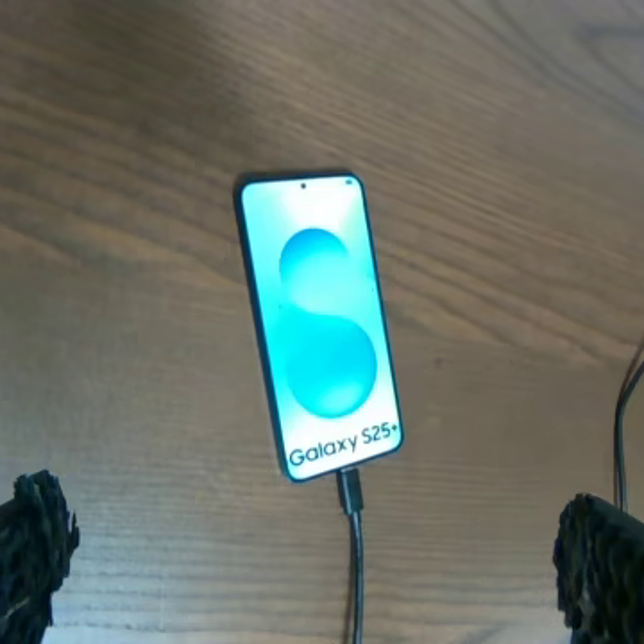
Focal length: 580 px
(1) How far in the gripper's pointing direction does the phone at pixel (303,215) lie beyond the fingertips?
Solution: 23.0 centimeters.
